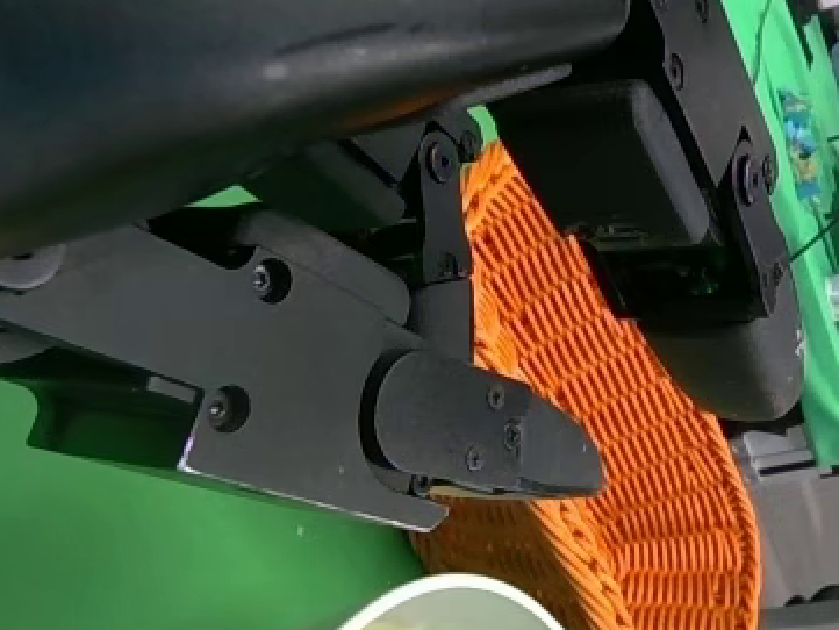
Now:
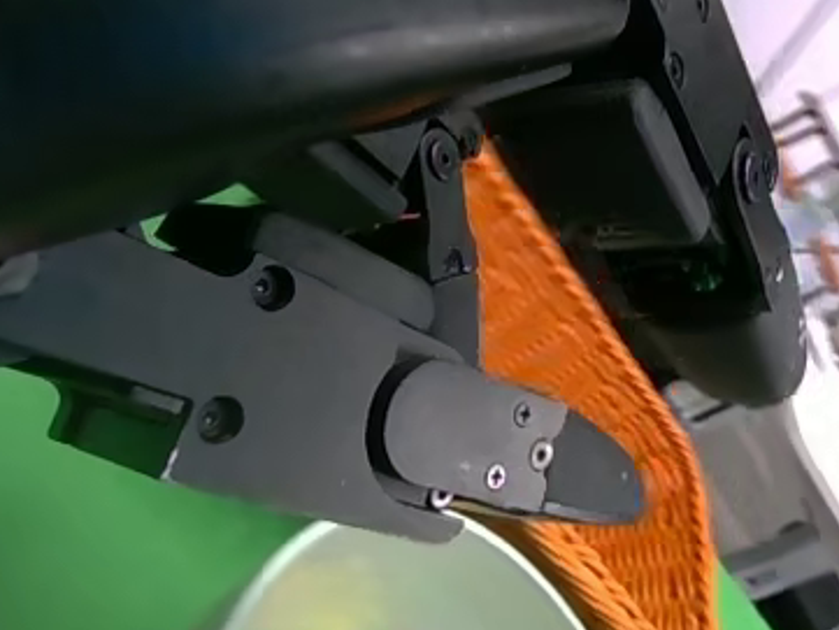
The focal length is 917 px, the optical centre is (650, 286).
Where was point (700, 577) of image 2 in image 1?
out of view
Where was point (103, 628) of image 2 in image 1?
[162, 612]
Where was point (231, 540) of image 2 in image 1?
[297, 539]
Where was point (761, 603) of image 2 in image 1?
out of view
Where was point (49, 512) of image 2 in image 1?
[139, 487]
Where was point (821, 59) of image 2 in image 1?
out of view
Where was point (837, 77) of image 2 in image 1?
out of view
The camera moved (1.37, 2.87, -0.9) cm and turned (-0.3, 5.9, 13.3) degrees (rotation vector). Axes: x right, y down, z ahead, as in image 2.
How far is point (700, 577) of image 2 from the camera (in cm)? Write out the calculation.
Same point in image 1: out of view, so can't triangulate
Estimated depth ≈ 47.3 cm
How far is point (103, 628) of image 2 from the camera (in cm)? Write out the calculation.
Same point in image 1: (162, 612)
Lens distortion: too large to triangulate
Estimated depth ≈ 25.6 cm
